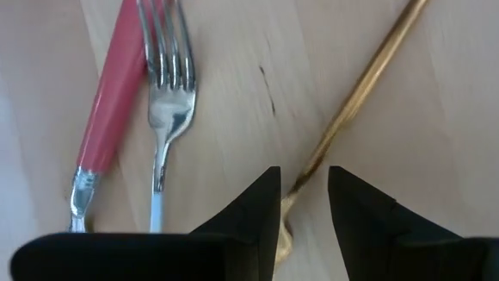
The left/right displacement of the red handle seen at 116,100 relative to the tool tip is seventy-nine millimetres to the left.
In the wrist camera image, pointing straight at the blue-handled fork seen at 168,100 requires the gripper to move up.
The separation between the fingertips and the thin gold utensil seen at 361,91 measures forty-one millimetres.
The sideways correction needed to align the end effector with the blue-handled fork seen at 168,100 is fifty-eight millimetres to the left.
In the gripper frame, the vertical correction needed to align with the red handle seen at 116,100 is twenty-six millimetres up.
